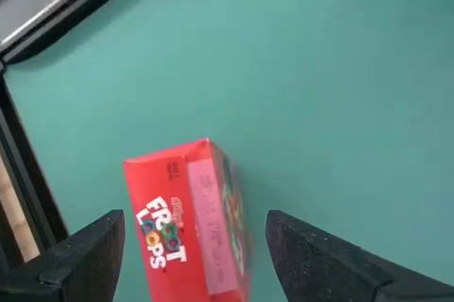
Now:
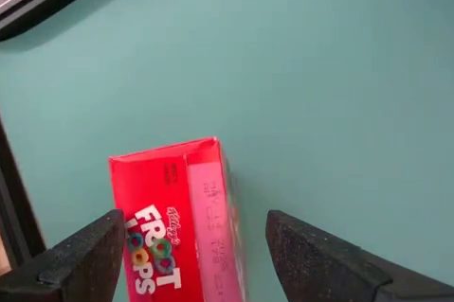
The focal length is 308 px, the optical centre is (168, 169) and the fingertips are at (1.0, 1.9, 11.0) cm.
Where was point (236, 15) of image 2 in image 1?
[231, 22]
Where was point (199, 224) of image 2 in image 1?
[198, 210]
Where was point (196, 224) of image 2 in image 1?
[195, 210]
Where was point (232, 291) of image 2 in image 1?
[228, 262]
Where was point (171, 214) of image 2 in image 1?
[175, 203]
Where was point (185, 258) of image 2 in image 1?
[188, 238]
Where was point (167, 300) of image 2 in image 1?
[175, 272]
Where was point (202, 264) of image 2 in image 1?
[202, 241]
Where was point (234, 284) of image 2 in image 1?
[229, 256]
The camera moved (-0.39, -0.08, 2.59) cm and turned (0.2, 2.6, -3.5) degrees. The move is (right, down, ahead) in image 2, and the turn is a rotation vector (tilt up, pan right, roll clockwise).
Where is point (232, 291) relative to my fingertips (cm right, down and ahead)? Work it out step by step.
Match in image 1: (228, 262)
Lens distortion: small
Corrected for the turn = (228, 262) rotated by (-0.2, -2.6, 3.5) degrees = (208, 266)
Parallax in y = 266 − 291 = -25 px
Pixels from centre = 266 − 169 = 97 px
Depth = (focal length × move down − pixels from centre × move ahead) ÷ parallax = (308 × (-0.08) − 97 × 2.59) ÷ (-25) = (-24.64 − 251.23) ÷ (-25) = -275.87 ÷ (-25) = 11.0 cm
Right of the camera = (x − centre x) × depth ÷ focal length = (232 − 168) × 11.0 ÷ 308 = 2.3 cm
Down from the camera = (y − centre y) × depth ÷ focal length = (291 − 169) × 11.0 ÷ 308 = 4.4 cm
From the fingertips = (right, down, depth) − fingertips = (2.3, 4.4, 11.0) − (1.0, 1.9, 11.0) = (1.3, 2.5, 0.0) cm
Between the fingers? no
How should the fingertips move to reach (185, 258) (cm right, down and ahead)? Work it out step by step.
Match in image 1: (188, 238)
Lens distortion: small
Corrected for the turn = (188, 238) rotated by (-0.2, -2.6, 3.5) degrees = (170, 240)
Parallax in y = 240 − 258 = -18 px
Pixels from centre = 240 − 169 = 71 px
Depth = (focal length × move down − pixels from centre × move ahead) ÷ parallax = (308 × (-0.08) − 71 × 2.59) ÷ (-18) = (-24.64 − 183.89) ÷ (-18) = -208.53 ÷ (-18) = 11.6 cm
Right of the camera = (x − centre x) × depth ÷ focal length = (185 − 168) × 11.6 ÷ 308 = 0.6 cm
Down from the camera = (y − centre y) × depth ÷ focal length = (258 − 169) × 11.6 ÷ 308 = 3.4 cm
From the fingertips = (right, down, depth) − fingertips = (0.6, 3.4, 11.6) − (1.0, 1.9, 11.0) = (-0.4, 1.5, 0.6) cm
Between the fingers? maybe
